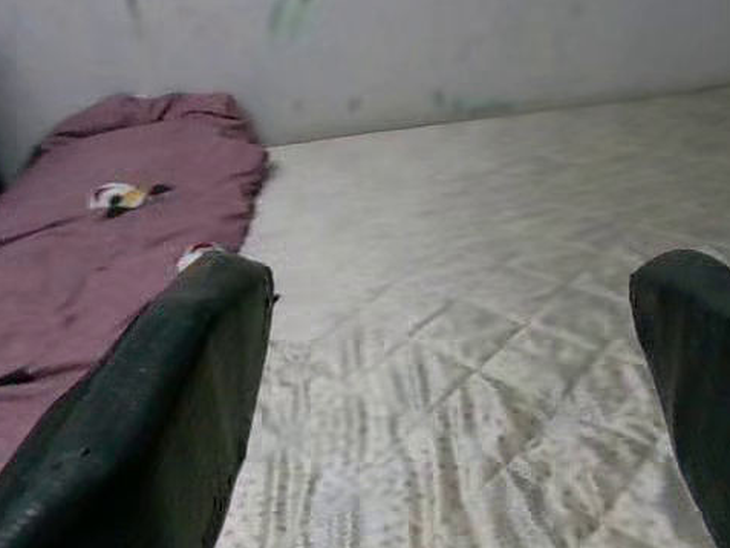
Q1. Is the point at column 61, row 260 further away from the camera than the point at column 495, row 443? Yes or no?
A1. yes

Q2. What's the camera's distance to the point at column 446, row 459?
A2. Maybe 57.2 cm.

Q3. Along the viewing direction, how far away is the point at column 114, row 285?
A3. It's about 87.1 cm away.

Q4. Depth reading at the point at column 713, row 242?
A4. Looks like 78.3 cm.

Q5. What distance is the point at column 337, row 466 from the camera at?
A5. The camera is 58.9 cm from the point at column 337, row 466.

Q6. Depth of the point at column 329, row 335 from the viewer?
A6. It's roughly 75.0 cm from the lens.

